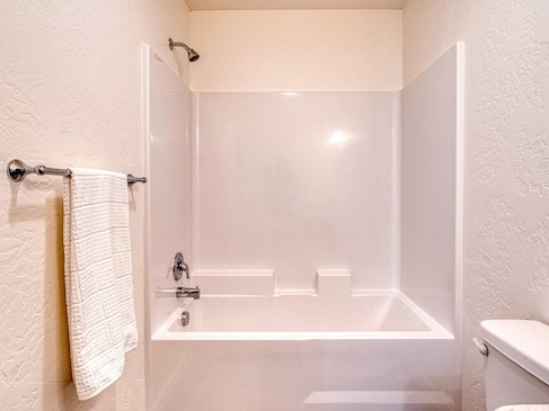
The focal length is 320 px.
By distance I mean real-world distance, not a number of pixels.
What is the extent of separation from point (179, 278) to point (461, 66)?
1840mm

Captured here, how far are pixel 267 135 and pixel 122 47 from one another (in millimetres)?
1204

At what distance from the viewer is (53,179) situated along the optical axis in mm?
910

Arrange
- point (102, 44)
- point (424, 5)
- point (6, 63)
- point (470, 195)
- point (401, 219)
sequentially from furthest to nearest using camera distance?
1. point (401, 219)
2. point (424, 5)
3. point (470, 195)
4. point (102, 44)
5. point (6, 63)

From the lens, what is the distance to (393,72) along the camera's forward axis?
2291mm

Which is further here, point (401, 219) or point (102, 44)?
point (401, 219)

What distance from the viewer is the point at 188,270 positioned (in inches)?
81.5

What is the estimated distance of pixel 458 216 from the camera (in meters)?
1.53

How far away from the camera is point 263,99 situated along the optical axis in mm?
2321

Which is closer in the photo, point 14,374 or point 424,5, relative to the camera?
point 14,374

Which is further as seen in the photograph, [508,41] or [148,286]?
[148,286]

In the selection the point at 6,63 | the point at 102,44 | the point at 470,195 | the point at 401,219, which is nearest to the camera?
the point at 6,63

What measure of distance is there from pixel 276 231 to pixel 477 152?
1.36 metres

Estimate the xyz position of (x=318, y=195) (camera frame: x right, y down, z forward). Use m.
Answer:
(0.32, -0.08, 2.34)

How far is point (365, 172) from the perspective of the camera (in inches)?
91.8

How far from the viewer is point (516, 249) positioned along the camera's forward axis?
1169 mm

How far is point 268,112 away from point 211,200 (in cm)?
77

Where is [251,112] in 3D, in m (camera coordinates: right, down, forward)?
(-0.17, -0.68, 2.33)

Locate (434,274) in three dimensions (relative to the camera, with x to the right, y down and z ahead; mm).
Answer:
(868, 372, 1769)

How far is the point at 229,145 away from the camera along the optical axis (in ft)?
7.72

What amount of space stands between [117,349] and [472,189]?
1537 millimetres

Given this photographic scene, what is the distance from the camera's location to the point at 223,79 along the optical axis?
2324 mm

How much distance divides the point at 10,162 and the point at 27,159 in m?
0.06
